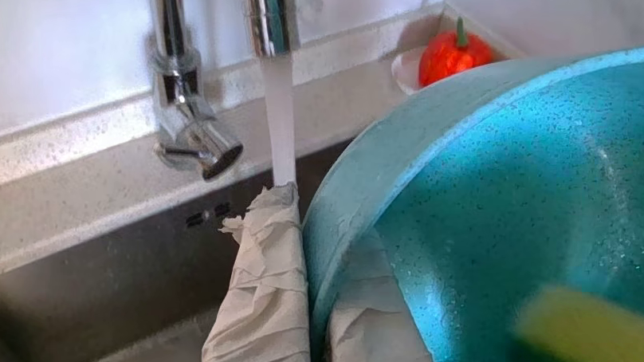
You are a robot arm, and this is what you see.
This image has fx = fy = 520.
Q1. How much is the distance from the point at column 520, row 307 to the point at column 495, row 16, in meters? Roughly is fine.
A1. ~0.52 m.

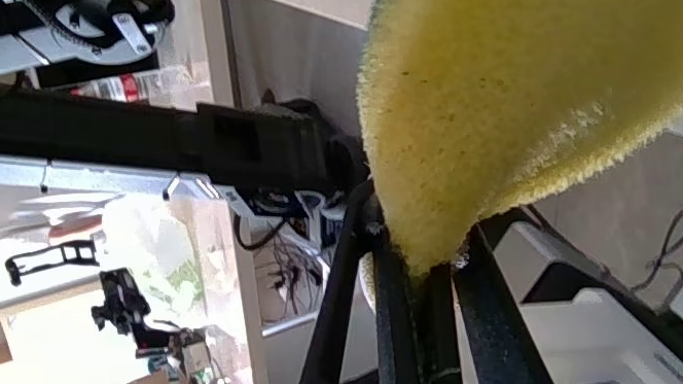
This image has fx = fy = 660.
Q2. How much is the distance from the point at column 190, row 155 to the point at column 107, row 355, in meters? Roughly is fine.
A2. ~4.12 m.

